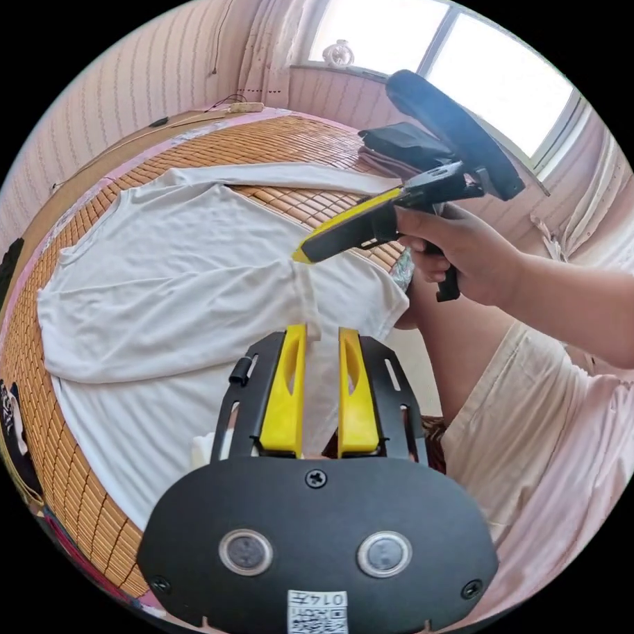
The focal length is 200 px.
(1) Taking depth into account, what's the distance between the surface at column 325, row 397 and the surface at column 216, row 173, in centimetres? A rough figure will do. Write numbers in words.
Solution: Fifty centimetres
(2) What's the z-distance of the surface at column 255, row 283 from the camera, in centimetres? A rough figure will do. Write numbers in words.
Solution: Twenty-three centimetres
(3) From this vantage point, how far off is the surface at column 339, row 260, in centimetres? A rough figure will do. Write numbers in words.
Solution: Twenty-six centimetres
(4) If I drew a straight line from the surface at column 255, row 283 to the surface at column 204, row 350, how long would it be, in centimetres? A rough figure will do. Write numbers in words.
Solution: Ten centimetres
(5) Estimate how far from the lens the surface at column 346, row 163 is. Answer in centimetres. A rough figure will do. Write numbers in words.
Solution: Forty-five centimetres
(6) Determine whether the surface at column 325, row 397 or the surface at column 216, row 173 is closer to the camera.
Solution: The surface at column 325, row 397
